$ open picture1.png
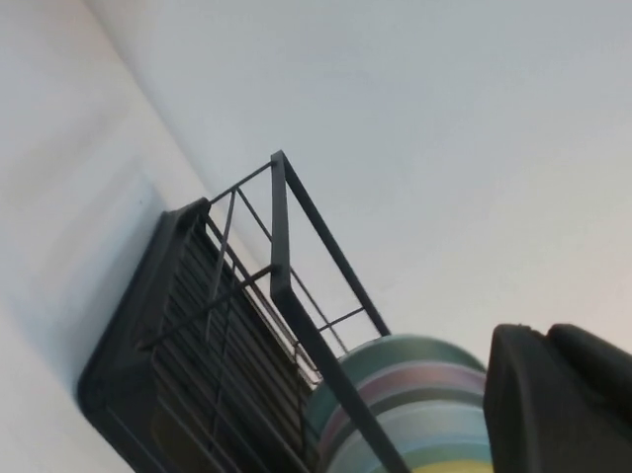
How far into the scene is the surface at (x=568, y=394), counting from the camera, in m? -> 0.085m.
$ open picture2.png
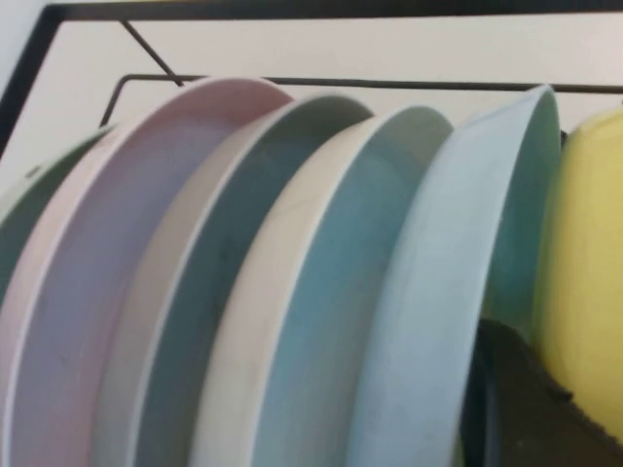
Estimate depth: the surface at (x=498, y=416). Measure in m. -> 0.076m.
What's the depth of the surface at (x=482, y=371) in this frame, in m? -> 0.091m.
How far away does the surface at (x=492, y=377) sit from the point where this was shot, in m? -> 0.085m.
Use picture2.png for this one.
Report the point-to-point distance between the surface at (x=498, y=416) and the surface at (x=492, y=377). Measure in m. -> 0.009m.
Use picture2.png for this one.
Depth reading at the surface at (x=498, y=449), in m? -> 0.068m.
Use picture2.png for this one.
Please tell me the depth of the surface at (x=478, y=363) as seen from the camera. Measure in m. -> 0.093m.
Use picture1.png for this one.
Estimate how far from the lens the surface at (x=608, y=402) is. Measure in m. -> 0.085m.
